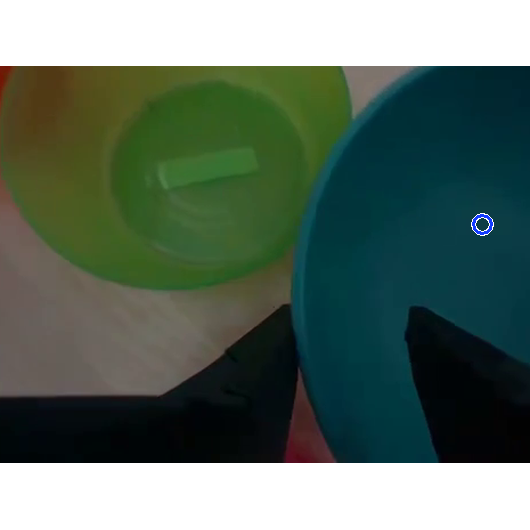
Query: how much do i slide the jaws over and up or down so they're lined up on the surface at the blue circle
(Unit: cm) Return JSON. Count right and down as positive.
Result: {"right_cm": 6, "down_cm": -2}
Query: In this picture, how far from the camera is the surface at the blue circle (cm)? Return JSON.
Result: {"result_cm": 15}
